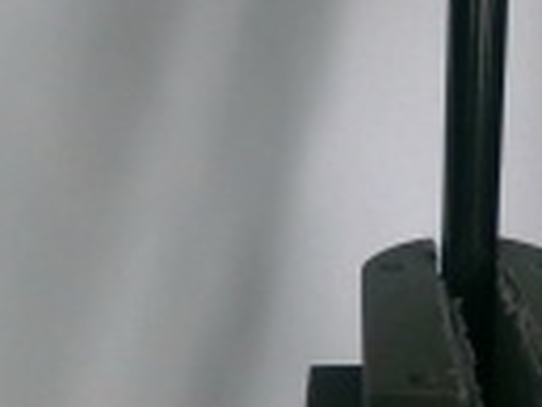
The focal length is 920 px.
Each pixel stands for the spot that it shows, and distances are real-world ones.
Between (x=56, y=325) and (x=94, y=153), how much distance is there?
0.125ft

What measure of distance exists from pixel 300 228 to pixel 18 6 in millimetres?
85

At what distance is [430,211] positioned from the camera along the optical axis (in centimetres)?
18.9

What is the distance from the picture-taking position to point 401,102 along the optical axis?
200 millimetres

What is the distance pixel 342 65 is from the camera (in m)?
0.205

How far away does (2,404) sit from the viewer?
0.594 ft

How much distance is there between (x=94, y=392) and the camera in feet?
0.591

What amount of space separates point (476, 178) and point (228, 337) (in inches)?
3.72

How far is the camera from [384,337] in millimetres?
89

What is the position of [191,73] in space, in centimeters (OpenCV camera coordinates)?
(-1.7, -2.8, 20.7)

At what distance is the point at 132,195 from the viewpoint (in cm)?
19.6

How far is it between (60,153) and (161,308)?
4.2cm

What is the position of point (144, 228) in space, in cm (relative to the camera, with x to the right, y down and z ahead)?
(-2.5, 0.5, 19.3)

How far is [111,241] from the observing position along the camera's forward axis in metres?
0.193

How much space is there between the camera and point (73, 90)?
0.208 metres

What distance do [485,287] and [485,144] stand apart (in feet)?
0.056

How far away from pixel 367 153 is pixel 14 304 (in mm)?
78

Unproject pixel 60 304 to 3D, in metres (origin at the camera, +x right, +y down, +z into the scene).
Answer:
(-0.041, 0.020, 0.188)
